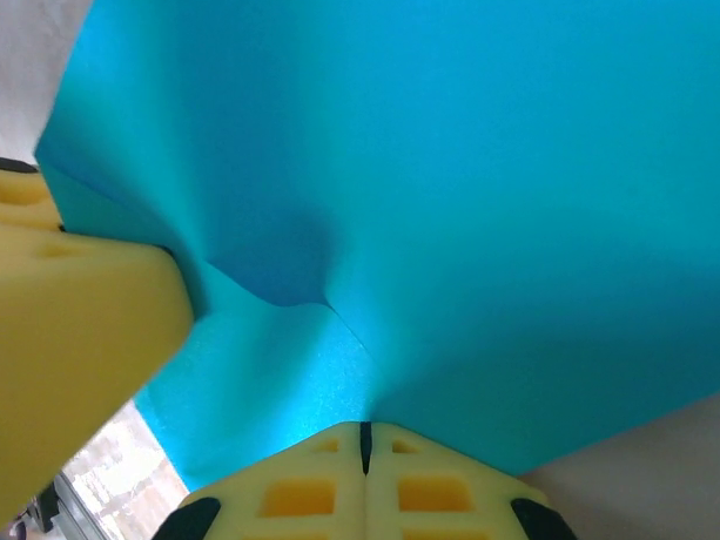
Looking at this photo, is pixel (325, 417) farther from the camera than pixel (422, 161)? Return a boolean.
true
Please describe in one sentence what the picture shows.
A creased teal-blue sheet fills most of the view, with the yellow fingers of a gripper at the bottom edge and another yellow object at the left.
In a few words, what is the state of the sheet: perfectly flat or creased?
Creased and buckled
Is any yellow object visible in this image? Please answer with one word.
Yes
